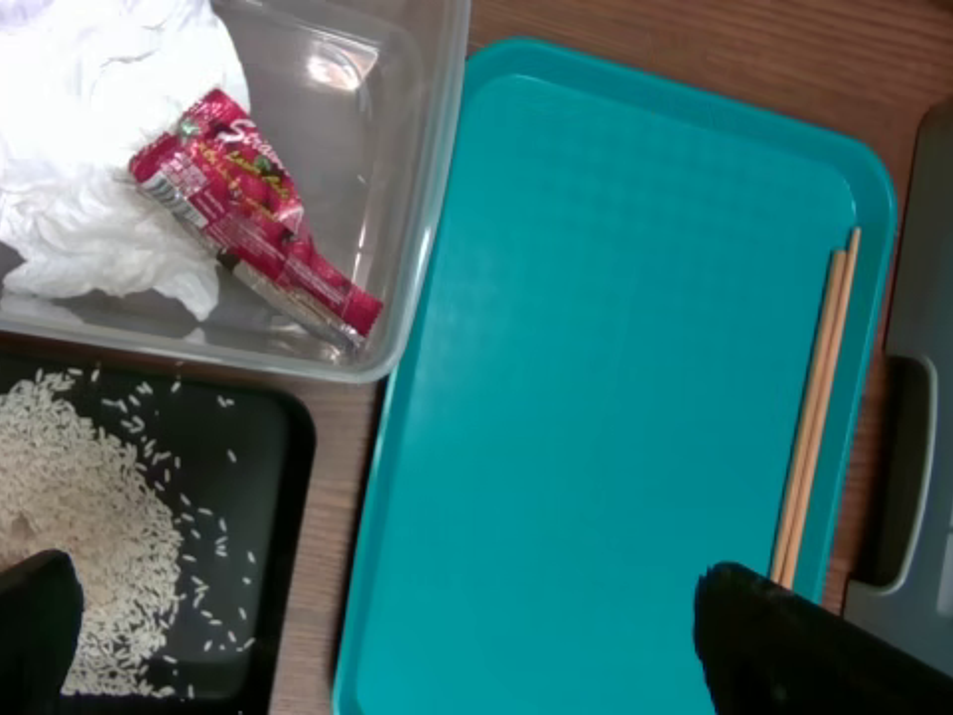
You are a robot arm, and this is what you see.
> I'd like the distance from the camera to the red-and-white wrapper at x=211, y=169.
The depth is 29.3 centimeters.
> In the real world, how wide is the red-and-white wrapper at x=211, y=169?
That'd be about 4.5 centimeters.
